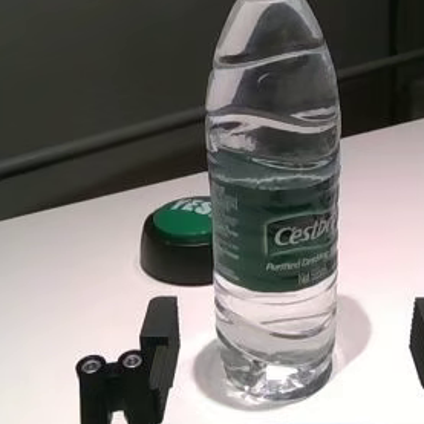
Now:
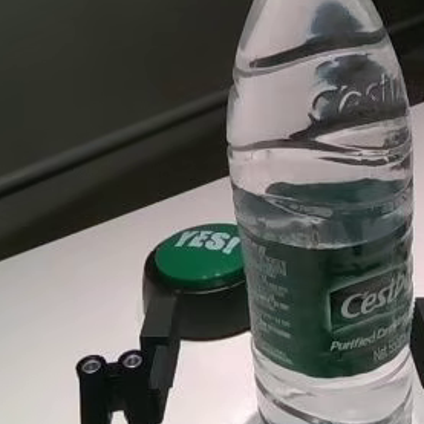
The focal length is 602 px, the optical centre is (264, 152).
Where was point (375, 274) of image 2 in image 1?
[302, 214]
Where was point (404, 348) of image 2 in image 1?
[327, 282]
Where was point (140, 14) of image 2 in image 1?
[171, 21]
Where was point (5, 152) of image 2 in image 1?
[37, 134]
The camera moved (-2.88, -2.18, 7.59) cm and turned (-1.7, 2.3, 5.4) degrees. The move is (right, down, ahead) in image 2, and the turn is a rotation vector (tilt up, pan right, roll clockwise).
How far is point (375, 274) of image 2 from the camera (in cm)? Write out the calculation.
In image 1: (302, 214)
Lens distortion: small
Corrected for the turn = (302, 214) rotated by (1.7, -2.3, -5.4) degrees = (283, 193)
Shift in x = 283 - 375 = -92 px
Pixels from centre = 283 - 264 = 19 px
Depth = (focal length * move right - pixels from centre * move ahead) / shift = (602 * (-2.88) - 19 * 7.59) / (-92) = (-1733.76 - 144.21) / (-92) = -1877.97 / (-92) = 20.4 cm
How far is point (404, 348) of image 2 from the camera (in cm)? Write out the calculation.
In image 1: (327, 282)
Lens distortion: small
Corrected for the turn = (327, 282) rotated by (1.7, -2.3, -5.4) degrees = (313, 258)
Shift in x = 313 - 404 = -91 px
Pixels from centre = 313 - 264 = 49 px
Depth = (focal length * move right - pixels from centre * move ahead) / shift = (602 * (-2.88) - 49 * 7.59) / (-91) = (-1733.76 - 371.91) / (-91) = -2105.67 / (-91) = 23.1 cm
